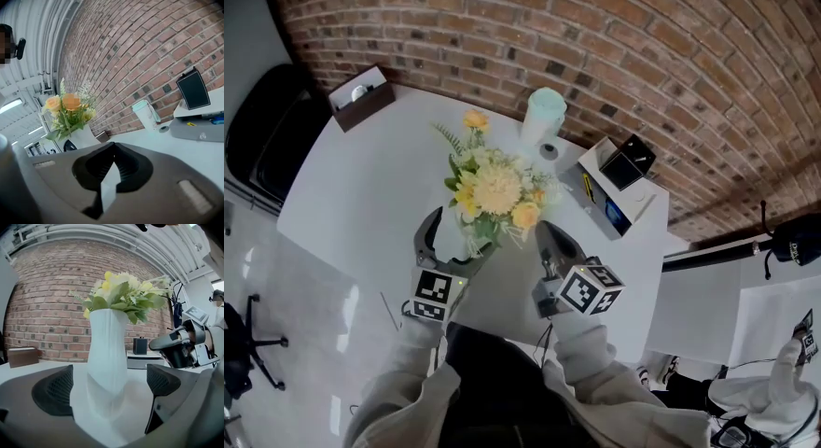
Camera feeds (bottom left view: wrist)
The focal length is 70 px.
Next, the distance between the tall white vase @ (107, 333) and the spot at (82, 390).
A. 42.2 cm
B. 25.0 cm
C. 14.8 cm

B

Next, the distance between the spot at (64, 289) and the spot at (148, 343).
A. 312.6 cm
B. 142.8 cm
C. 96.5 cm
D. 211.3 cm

C

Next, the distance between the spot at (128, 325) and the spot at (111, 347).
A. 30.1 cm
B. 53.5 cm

B

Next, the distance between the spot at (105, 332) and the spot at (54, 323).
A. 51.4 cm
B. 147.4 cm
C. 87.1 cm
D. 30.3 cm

A

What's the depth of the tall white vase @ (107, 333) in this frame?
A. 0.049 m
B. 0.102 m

B

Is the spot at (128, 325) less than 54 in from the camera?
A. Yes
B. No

A

